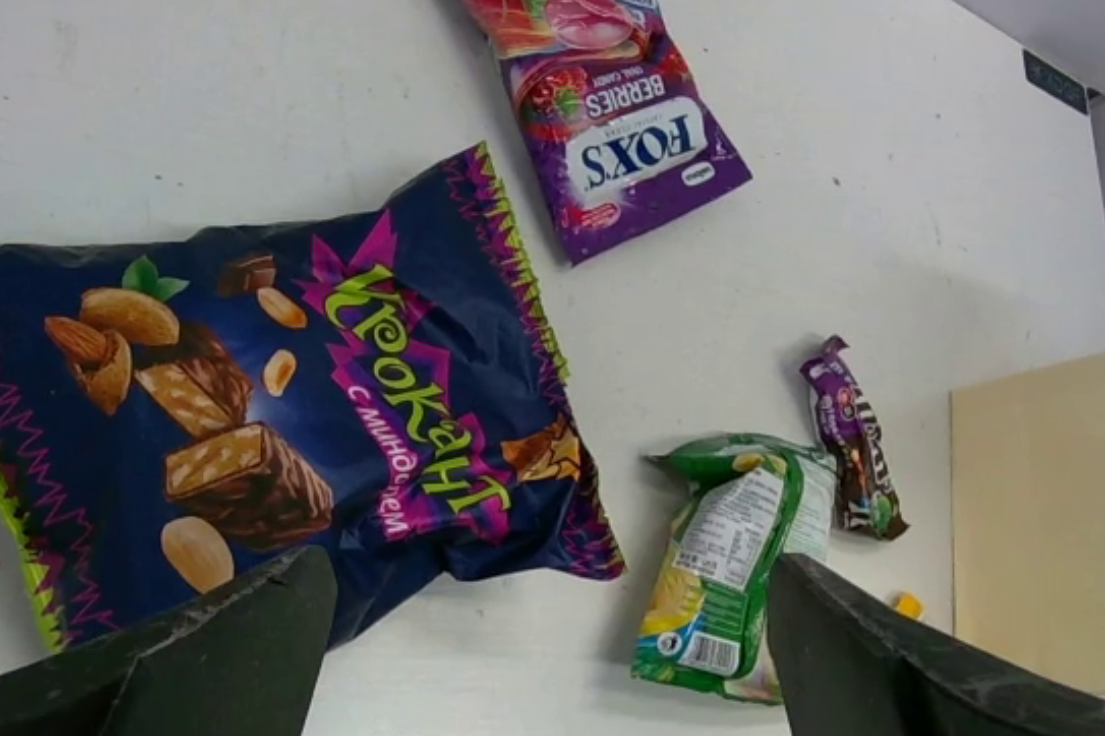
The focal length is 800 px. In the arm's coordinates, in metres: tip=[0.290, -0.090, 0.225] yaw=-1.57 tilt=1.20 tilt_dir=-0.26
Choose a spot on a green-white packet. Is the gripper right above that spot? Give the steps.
Green-white packet: at (760, 503)
Going straight down, the gripper lands at: (282, 624)
Offset right in the image ≈ 0.208 m
Offset up in the image ≈ 0.064 m
Image right, in the arm's axes = (cos(yaw), sin(yaw)) = (cos(-1.57), sin(-1.57)) = (0.001, -1.000)
Image up, in the arm's axes = (-sin(yaw), cos(yaw)) = (1.000, 0.001)
Move = offset right × image right + offset up × image up = 0.208 × (0.001, -1.000) + 0.064 × (1.000, 0.001) = (0.064, -0.208) m
Goal = tip + move = (0.290, -0.090) + (0.064, -0.208) = (0.354, -0.298) m
Distance to move = √(0.064² + (-0.208)²) = 0.218 m
Lined up (within 0.02 m)? 0.218 ≥ 0.02, so no
